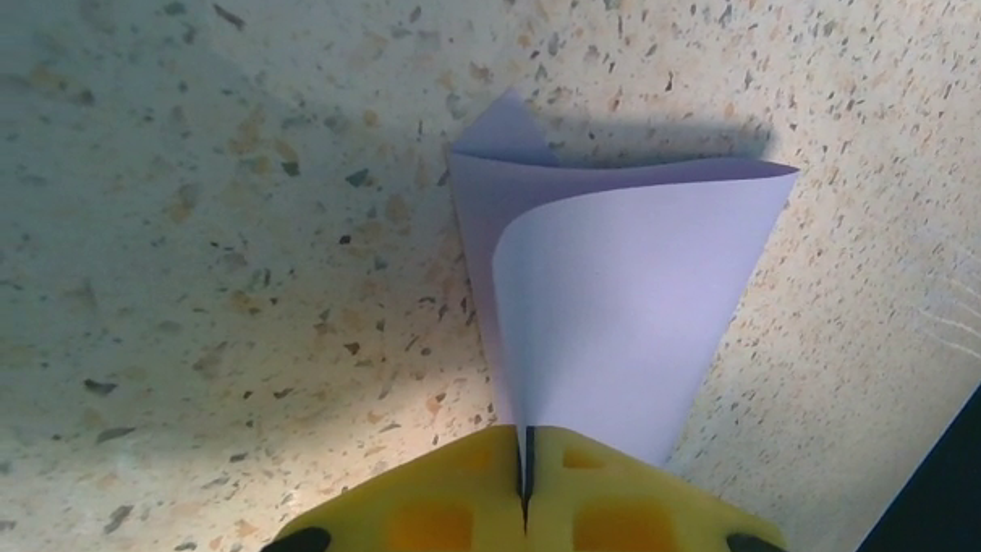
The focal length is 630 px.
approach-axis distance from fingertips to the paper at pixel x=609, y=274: 30 mm
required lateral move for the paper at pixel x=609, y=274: Right
